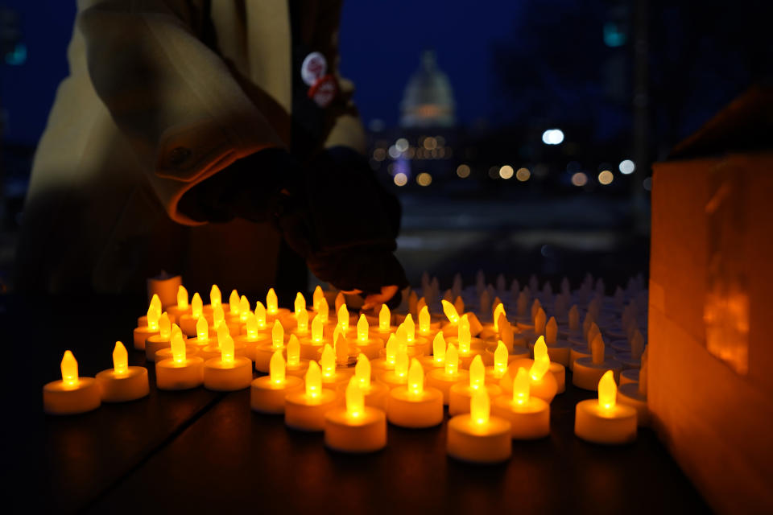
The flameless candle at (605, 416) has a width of 39 millimetres.
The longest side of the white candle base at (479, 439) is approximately 37 millimetres.
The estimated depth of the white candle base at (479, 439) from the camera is 591 millimetres.
